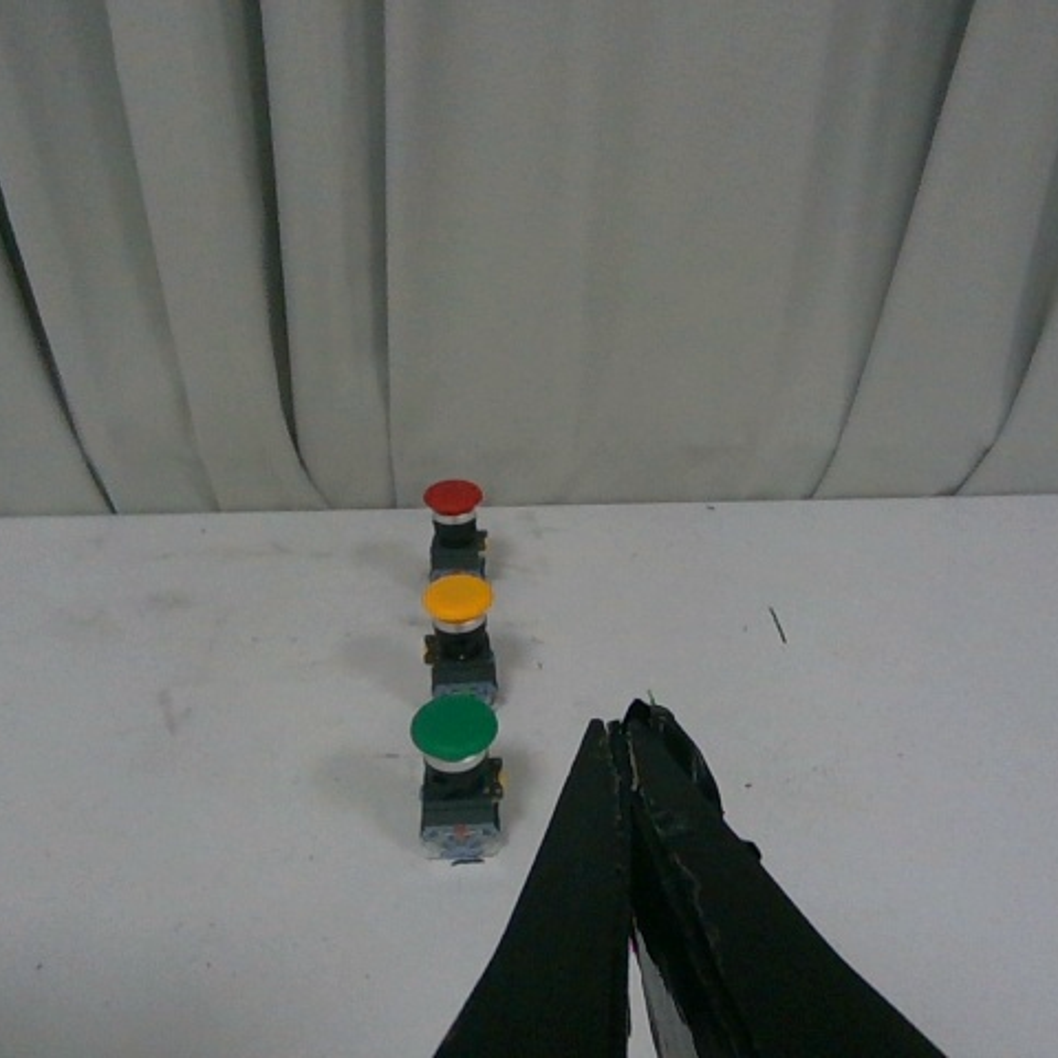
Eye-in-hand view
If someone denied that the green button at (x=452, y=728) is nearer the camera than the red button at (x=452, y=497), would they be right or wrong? Wrong.
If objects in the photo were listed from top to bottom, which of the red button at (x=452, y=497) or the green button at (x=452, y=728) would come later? The green button.
